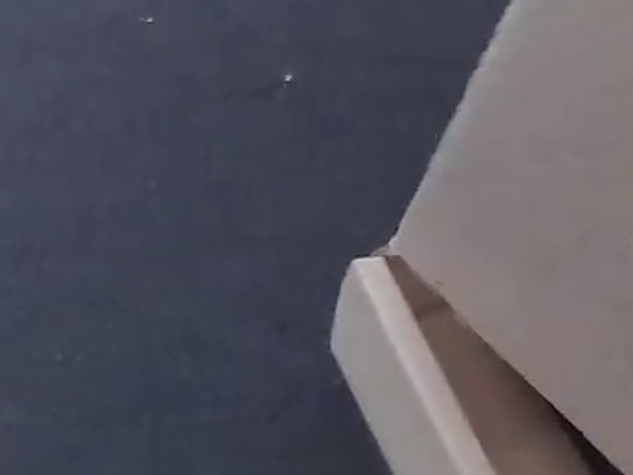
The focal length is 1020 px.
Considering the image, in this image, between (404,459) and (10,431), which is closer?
(404,459)

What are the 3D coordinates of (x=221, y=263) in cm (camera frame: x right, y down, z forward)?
(-2.7, 0.7, 28.3)

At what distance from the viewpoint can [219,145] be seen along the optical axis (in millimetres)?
294

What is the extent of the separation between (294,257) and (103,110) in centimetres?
7.3

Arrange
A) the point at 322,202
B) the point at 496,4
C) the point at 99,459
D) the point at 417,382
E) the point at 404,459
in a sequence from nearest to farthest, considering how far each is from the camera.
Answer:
1. the point at 417,382
2. the point at 404,459
3. the point at 99,459
4. the point at 322,202
5. the point at 496,4

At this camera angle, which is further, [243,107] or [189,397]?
[243,107]

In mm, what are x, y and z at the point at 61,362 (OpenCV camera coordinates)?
(-71, 35, 272)

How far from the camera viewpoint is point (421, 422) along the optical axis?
197 millimetres

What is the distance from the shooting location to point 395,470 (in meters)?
0.248

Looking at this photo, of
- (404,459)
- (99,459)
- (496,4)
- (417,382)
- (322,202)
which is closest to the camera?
(417,382)

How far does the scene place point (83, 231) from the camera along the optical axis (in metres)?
0.284

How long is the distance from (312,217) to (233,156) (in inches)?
1.15

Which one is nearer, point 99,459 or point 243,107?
point 99,459

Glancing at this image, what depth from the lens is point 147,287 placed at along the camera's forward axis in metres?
0.280

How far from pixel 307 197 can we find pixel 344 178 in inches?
0.47

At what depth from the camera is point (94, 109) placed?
0.296 meters

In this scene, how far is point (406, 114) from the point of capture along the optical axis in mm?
300

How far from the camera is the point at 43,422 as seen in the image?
0.872 ft

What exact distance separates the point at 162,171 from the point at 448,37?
9.8 cm

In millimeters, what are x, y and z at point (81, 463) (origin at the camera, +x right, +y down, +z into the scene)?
(-64, 61, 263)

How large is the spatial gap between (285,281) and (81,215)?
2.44 inches

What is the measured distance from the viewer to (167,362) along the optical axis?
273 millimetres

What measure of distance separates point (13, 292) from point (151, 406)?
5.2 cm
